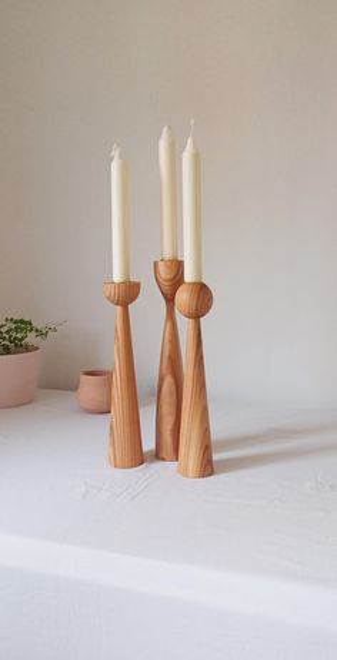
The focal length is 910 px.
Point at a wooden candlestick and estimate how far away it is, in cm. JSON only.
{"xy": [169, 364], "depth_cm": 109.8}
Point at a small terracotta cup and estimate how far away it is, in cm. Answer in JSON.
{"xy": [94, 391], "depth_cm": 130.1}
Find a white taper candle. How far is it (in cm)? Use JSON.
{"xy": [192, 211], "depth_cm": 101.5}
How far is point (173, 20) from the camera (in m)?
1.38
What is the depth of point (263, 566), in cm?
84.8
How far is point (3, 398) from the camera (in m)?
1.36
